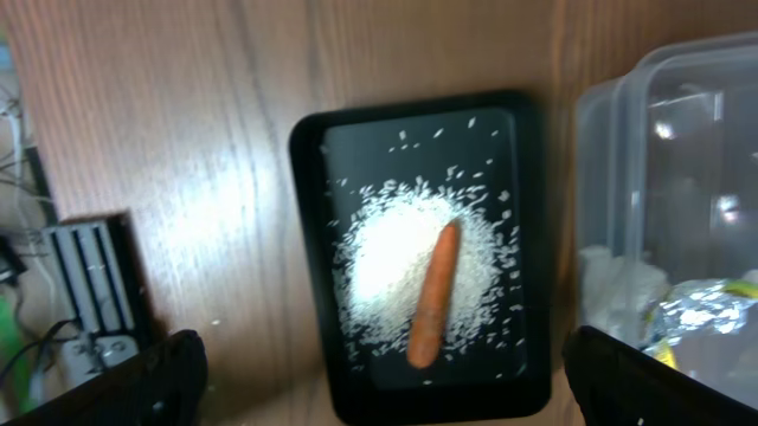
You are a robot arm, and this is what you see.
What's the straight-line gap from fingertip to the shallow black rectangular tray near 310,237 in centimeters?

24.0 centimetres

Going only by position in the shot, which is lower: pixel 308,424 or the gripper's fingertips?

pixel 308,424

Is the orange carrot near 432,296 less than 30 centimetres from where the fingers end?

yes

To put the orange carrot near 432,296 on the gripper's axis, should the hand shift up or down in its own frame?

down

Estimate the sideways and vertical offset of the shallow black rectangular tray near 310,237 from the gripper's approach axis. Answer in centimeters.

6.0 centimetres to the left and 9.0 centimetres down

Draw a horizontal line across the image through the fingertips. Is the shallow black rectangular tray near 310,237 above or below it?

above

